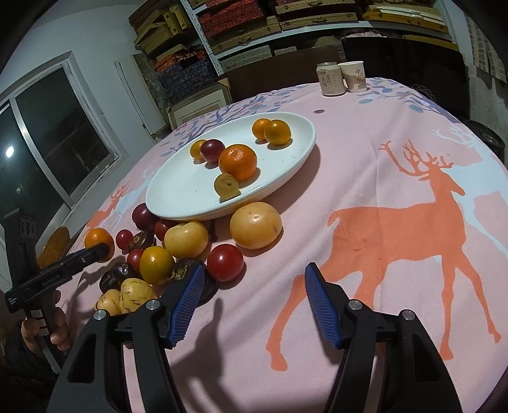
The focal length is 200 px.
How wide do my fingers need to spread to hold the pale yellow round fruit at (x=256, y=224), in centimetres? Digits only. 4.3
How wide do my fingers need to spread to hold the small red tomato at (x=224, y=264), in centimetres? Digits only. 2.8
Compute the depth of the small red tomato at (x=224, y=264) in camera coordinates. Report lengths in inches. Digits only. 5.5
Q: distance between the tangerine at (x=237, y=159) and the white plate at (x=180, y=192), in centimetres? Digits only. 11.2
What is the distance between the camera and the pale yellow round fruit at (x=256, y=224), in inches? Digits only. 6.0
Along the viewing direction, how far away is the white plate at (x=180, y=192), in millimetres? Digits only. 272
